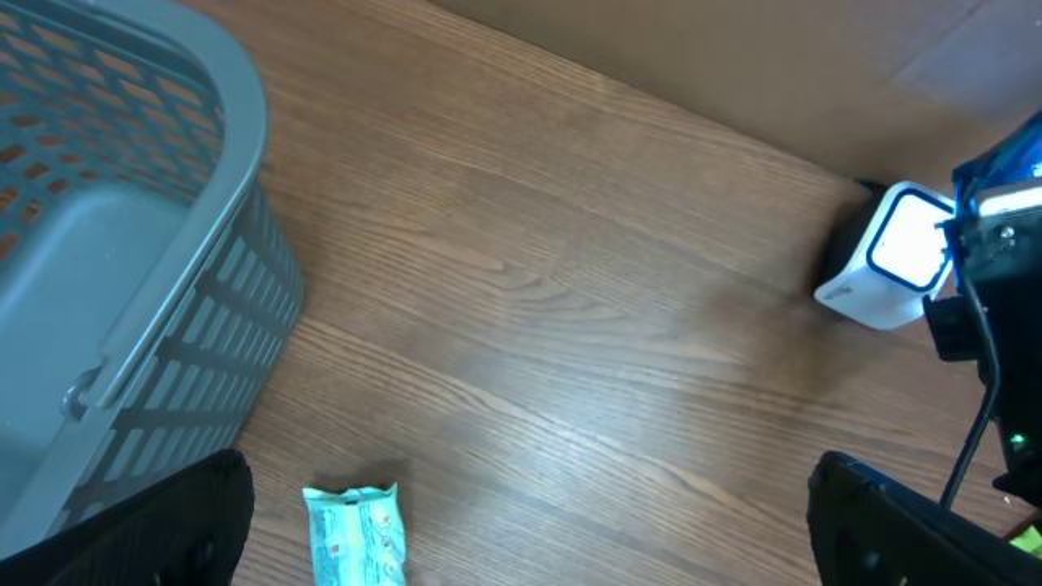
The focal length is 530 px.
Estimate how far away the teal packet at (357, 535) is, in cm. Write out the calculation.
Physical size ≈ 7.4 cm
Edge pixels: (310, 538), (405, 533)
Size in pixels = √((405 − 310)² + (538 − 533)²) = 95 px
Distance = focal length × physical size ÷ size in pixels = 530 × 7.4 ÷ 95 = 41.3 cm
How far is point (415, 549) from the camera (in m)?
0.44
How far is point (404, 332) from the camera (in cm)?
48.9
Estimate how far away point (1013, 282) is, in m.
0.32
